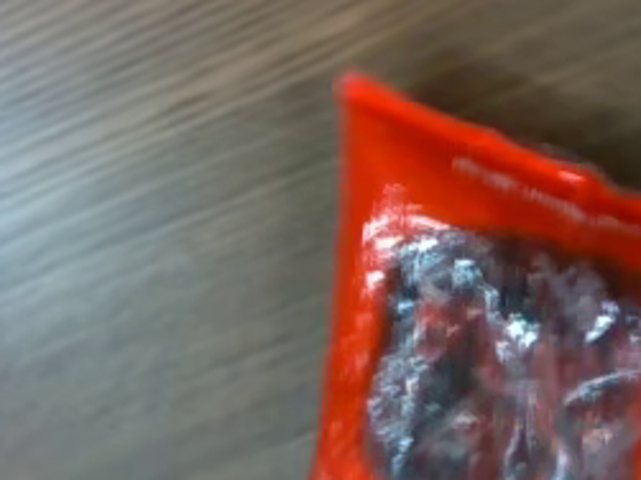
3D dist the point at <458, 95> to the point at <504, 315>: 5.6 centimetres
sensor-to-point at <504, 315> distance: 16.9 centimetres
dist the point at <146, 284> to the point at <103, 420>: 4.0 centimetres
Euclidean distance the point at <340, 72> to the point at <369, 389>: 7.4 centimetres
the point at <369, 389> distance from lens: 18.3 centimetres
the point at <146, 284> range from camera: 22.0 centimetres
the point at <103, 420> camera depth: 23.1 centimetres
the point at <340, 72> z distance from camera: 19.8 centimetres
